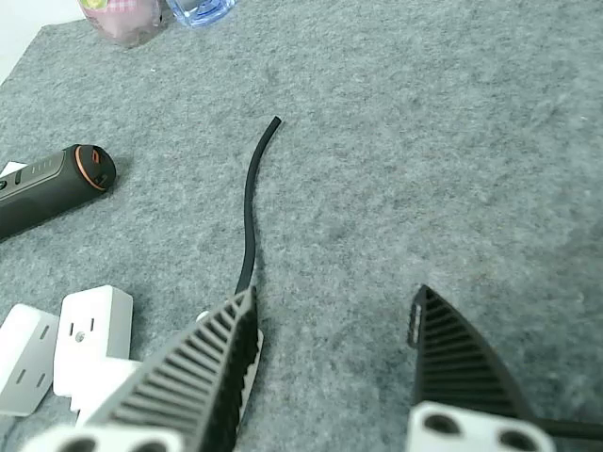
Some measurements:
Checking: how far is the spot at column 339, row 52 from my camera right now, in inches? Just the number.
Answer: 11.5
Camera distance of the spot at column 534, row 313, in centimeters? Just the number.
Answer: 16.6
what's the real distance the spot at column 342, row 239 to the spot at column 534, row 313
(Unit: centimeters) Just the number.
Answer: 8.8
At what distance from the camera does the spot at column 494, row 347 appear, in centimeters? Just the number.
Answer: 16.5
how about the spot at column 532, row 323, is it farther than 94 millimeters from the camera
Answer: yes
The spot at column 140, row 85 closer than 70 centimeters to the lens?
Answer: yes
